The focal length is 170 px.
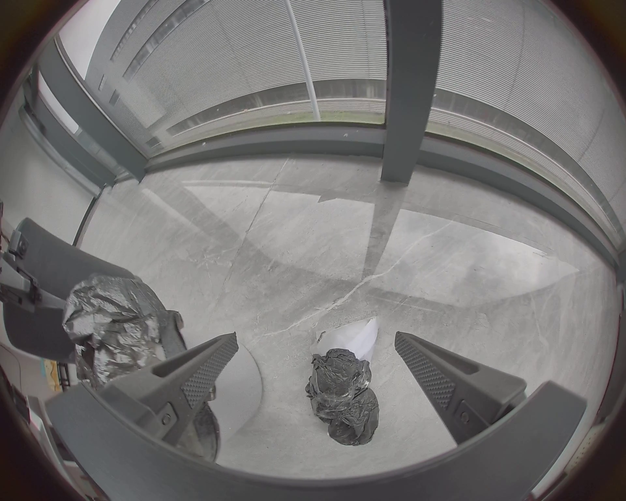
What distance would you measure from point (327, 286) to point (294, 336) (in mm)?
102

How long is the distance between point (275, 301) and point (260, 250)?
110 millimetres

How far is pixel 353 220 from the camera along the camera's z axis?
317 mm

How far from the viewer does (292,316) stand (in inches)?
10.89

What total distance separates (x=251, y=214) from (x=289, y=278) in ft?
0.622

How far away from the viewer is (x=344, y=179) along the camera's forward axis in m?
0.363

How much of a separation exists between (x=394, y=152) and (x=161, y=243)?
69.9cm

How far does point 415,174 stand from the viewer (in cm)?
32.7

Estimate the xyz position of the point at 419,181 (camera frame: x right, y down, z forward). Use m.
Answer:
(0.233, -0.152, 0.317)

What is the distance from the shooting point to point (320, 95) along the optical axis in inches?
13.01

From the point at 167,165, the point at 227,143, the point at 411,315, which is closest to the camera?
the point at 411,315

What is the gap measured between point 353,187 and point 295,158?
200mm

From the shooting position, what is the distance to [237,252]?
354 mm

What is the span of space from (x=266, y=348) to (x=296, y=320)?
0.075 m

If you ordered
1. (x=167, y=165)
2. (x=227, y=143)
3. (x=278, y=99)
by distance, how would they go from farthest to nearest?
(x=167, y=165) > (x=227, y=143) > (x=278, y=99)

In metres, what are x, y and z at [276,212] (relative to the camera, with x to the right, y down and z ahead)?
(-0.080, -0.086, 0.370)

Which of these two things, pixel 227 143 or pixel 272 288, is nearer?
pixel 272 288

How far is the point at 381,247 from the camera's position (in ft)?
0.935

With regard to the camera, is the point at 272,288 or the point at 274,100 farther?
the point at 274,100

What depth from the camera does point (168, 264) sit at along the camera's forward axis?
1.316ft

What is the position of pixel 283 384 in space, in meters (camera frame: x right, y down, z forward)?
(-0.048, 0.222, 0.236)

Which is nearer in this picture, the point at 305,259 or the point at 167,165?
the point at 305,259

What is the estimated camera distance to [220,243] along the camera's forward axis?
1.235 feet
